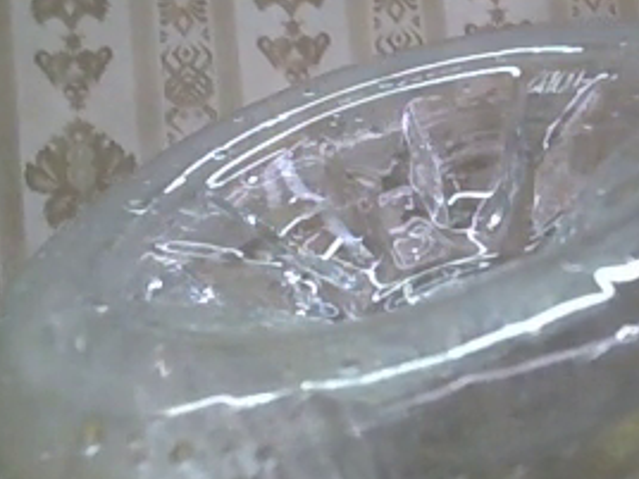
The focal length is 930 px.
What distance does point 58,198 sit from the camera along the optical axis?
63.4 cm

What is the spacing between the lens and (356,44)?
63.9cm

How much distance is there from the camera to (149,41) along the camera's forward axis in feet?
2.110

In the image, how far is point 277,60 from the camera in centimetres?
64.0

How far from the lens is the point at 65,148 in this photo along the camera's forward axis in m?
0.638

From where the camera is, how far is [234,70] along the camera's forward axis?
2.100 feet

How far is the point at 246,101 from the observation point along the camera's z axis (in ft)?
2.093
